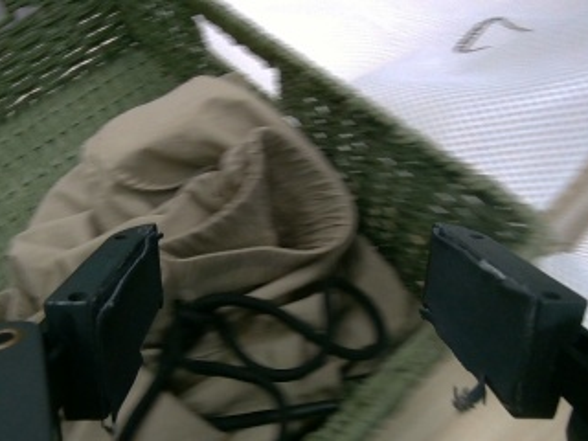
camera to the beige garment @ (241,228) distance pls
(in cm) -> Approximately 18.3 centimetres
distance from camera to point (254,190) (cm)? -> Approximately 18.3 centimetres
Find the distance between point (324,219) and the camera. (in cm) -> Approximately 20.4 centimetres
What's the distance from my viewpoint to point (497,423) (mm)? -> Approximately 222 millimetres
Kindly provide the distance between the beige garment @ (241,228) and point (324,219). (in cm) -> Approximately 4.5 centimetres
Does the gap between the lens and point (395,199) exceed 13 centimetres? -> Yes
